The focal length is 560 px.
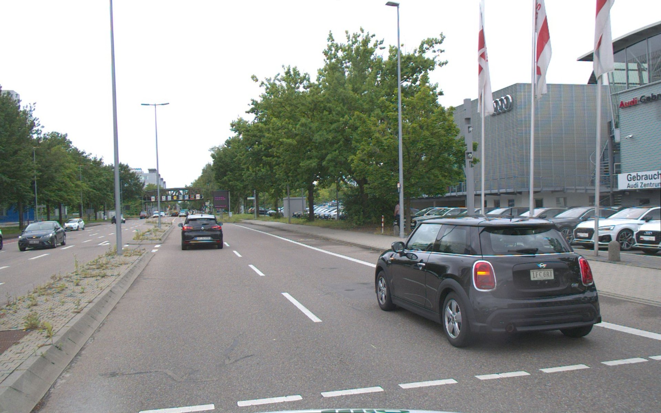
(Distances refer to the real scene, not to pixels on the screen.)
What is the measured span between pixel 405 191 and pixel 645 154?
19.4m

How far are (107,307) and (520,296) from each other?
21.3 feet

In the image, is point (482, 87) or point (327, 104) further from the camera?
point (327, 104)

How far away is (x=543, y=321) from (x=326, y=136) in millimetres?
27585

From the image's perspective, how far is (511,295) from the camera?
5.46 m

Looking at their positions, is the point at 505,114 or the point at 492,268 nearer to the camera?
the point at 492,268

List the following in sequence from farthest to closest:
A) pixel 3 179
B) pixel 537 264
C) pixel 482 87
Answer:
pixel 3 179, pixel 482 87, pixel 537 264

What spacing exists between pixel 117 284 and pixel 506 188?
43.3 metres

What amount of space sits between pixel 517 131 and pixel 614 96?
38.9 ft

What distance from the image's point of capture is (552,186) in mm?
49231

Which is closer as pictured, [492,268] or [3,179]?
[492,268]

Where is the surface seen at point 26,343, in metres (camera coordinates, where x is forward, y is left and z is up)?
(6.07, 3.38, -1.46)

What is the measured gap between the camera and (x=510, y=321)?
5.49 metres

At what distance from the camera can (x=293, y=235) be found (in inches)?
1349

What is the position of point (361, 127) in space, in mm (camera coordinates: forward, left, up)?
(32841, -1518, 4264)

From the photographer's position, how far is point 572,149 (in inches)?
2039

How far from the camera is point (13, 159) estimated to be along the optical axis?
190 feet

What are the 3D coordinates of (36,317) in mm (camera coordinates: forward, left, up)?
(7752, 4178, -1514)

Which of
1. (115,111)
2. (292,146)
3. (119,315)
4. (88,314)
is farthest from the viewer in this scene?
(292,146)

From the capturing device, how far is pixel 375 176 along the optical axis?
2804 centimetres

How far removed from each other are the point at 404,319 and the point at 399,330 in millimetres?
628

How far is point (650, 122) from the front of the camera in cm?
3601

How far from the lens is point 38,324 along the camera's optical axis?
6.75m
